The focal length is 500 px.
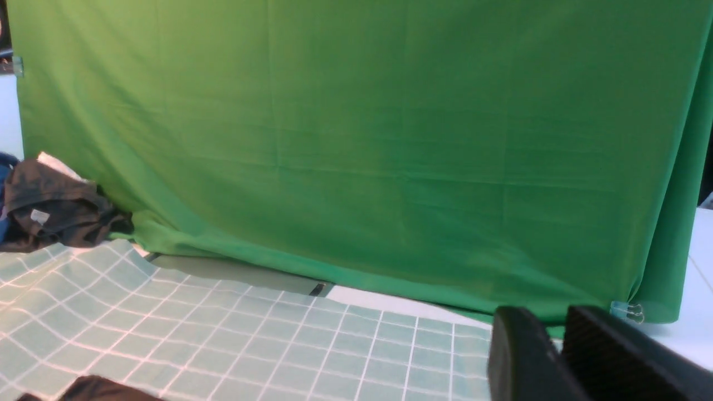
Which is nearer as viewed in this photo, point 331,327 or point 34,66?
point 331,327

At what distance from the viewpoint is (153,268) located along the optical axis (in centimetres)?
73.0

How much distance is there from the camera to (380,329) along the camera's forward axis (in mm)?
626

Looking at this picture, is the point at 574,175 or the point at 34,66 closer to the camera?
the point at 574,175

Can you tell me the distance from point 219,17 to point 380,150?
0.926 feet

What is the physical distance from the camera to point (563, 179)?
2.077ft

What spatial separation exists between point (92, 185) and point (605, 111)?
77.9cm

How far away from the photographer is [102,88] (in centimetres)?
79.4

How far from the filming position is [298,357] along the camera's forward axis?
563 mm

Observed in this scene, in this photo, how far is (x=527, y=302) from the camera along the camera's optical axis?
70.6 cm

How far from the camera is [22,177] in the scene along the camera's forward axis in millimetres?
795

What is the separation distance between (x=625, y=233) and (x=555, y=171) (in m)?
0.119

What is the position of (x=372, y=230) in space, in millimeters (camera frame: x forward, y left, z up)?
(728, -8, -30)

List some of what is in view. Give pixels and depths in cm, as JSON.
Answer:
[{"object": "white tag", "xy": [39, 217], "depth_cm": 78.7}]

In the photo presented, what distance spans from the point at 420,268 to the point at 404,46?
30.7cm

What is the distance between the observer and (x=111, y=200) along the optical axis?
0.867 m

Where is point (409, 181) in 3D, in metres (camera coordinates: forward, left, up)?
(0.686, -0.058, 0.039)
